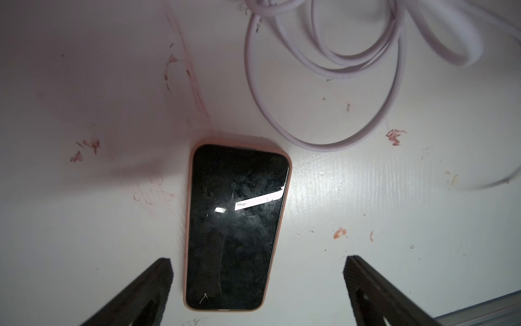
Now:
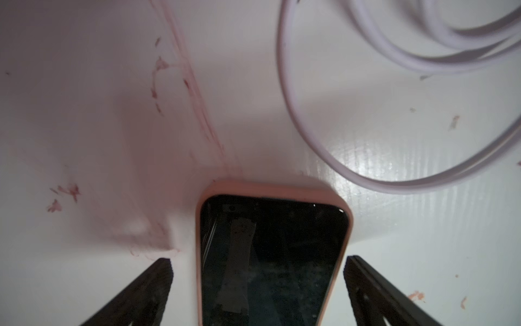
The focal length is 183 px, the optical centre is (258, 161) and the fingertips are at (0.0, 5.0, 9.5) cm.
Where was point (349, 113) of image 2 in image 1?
[286, 98]
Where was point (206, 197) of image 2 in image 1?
[198, 146]
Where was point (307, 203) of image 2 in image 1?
[263, 152]
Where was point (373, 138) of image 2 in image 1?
[301, 115]
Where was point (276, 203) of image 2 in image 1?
[244, 151]
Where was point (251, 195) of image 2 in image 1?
[227, 145]
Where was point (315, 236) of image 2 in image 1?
[268, 176]
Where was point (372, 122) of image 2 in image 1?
[300, 105]
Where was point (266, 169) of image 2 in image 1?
[237, 132]
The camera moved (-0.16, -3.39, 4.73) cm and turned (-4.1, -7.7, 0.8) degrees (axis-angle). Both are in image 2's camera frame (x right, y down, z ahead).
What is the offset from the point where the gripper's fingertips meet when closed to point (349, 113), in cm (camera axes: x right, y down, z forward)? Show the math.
Same point in image 1: (286, 98)
Lens distortion: small
Without the rotation = (286, 98) rotated by (4.1, 7.7, -0.8) degrees = (312, 80)
Disparity in x = 312 - 349 = -37 px
Pixels from centre = 312 - 258 = 54 px
Depth = (focal length * move right - pixels from centre * move ahead) / disparity = (183 * (-0.16) - 54 * 4.73) / (-37) = (-29.28 - 255.42) / (-37) = -284.7 / (-37) = 7.7 cm
Right of the camera = (x - centre x) * depth / focal length = (349 - 258) * 7.7 / 183 = 3.8 cm
Down from the camera = (y - centre y) * depth / focal length = (113 - 161) * 7.7 / 183 = -2.0 cm
Offset = (right, down, depth) - fingertips = (3.8, -2.0, 7.7) - (0.0, 5.0, 9.5) = (3.8, -7.0, -1.8) cm
Is that point where the fingertips would close? no
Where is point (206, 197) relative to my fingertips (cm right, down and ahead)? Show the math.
Same point in image 1: (198, 146)
Lens distortion: small
Without the rotation = (198, 146) rotated by (4.1, 7.7, -0.8) degrees = (224, 134)
Disparity in y = 134 - 197 = -63 px
Pixels from centre = 134 - 161 = -27 px
Depth = (focal length * move down - pixels from centre * move ahead) / disparity = (183 * (-3.39) - (-27) * 4.73) / (-63) = (-620.37 - (-127.71)) / (-63) = -492.66 / (-63) = 7.8 cm
Right of the camera = (x - centre x) * depth / focal length = (206 - 258) * 7.8 / 183 = -2.2 cm
Down from the camera = (y - centre y) * depth / focal length = (197 - 161) * 7.8 / 183 = 1.5 cm
Offset = (right, down, depth) - fingertips = (-2.2, 1.5, 7.8) - (0.0, 5.0, 9.5) = (-2.2, -3.5, -1.7) cm
Is that point where the fingertips would close? no
